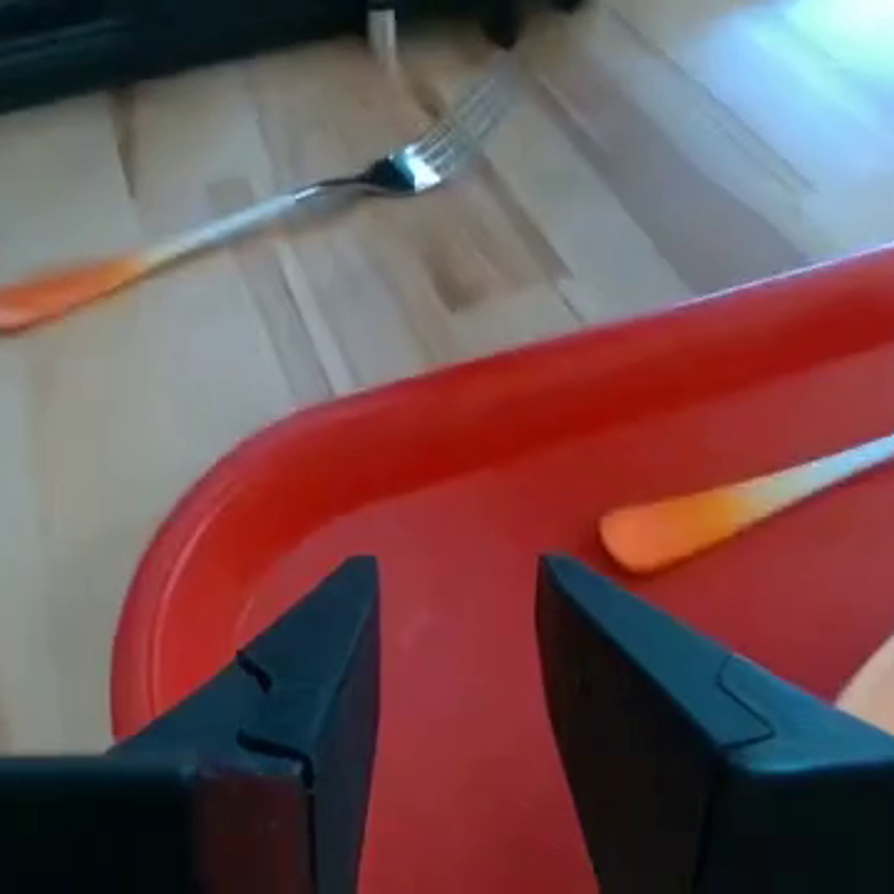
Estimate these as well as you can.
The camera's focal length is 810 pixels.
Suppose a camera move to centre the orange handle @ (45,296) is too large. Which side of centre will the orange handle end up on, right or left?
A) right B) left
A
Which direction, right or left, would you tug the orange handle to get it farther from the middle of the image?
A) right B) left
B
